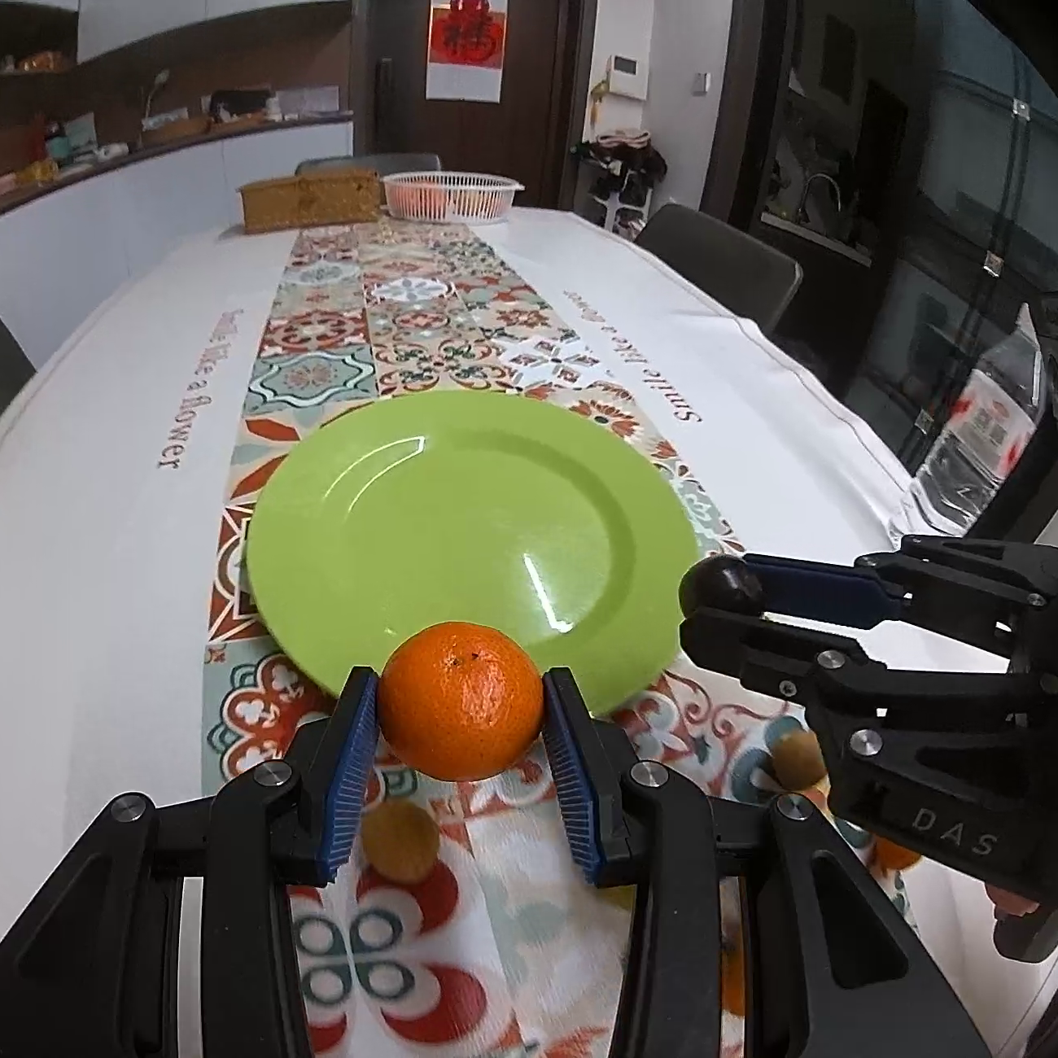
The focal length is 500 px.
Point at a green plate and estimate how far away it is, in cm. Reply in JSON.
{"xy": [504, 512], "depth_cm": 25.9}
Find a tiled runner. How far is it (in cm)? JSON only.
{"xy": [499, 956], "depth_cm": 12.9}
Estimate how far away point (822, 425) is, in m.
0.380
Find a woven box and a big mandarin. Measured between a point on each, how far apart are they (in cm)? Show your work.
Woven box: at (341, 196), depth ≈ 70.4 cm
Big mandarin: at (458, 688), depth ≈ 10.2 cm
Gap across the image ≈ 69.1 cm
Depth gap = 70.4 - 10.2 = 60.2 cm
Straight-line distance = √(gap across the image² + depth gap²) = √(69.1² + 60.2²) = 91.6 cm
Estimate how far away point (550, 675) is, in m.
0.117
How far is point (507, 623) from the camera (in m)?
0.215
